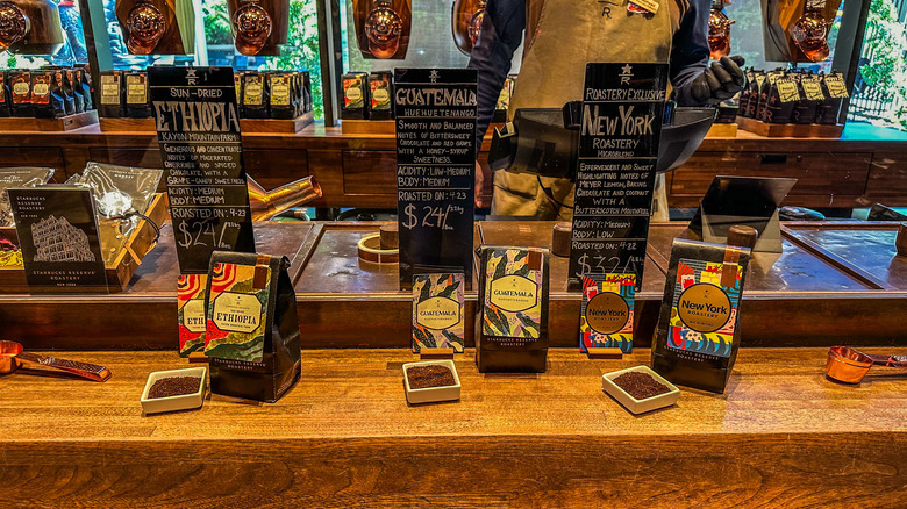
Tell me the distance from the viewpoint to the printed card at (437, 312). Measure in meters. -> 1.208 m
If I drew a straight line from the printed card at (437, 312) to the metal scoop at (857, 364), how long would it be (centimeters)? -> 65.4 cm
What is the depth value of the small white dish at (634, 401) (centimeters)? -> 107.2 cm
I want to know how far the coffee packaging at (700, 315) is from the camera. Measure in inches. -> 43.6 in
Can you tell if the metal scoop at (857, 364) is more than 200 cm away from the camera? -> no
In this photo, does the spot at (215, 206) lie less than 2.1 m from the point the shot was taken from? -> yes
